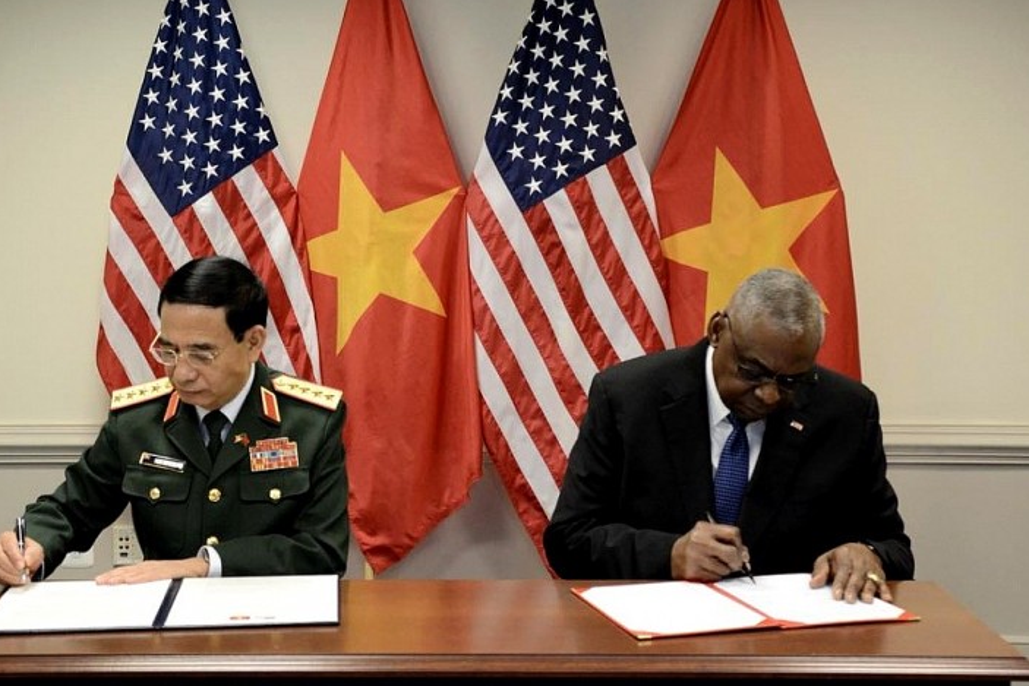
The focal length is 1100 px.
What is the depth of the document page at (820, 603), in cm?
183.1
